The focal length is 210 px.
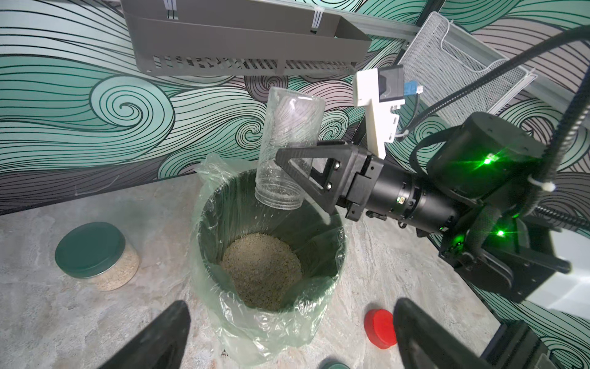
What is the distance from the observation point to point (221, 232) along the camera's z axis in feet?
1.134

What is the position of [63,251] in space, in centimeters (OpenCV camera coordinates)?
(-35.2, 9.1, 31.8)

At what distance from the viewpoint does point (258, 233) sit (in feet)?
1.563

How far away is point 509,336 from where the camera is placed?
1.724 feet

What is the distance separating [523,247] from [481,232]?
0.112ft

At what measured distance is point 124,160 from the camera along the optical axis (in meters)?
0.502

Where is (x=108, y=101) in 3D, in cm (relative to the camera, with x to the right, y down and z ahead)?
(-36.0, -16.0, 40.6)

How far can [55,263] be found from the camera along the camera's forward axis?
39.8 cm

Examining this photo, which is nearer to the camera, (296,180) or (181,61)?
(296,180)

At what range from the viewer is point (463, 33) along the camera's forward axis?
1.578 ft

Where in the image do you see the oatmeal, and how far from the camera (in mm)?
(261, 271), 432 mm

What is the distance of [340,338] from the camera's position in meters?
0.438

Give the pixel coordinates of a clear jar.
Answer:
(291,120)

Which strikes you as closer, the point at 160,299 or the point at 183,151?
the point at 160,299

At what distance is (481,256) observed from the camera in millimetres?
189

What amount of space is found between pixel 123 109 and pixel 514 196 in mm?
614

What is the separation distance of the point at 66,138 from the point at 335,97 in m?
0.682

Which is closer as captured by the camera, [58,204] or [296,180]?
[296,180]

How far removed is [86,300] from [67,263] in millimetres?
114
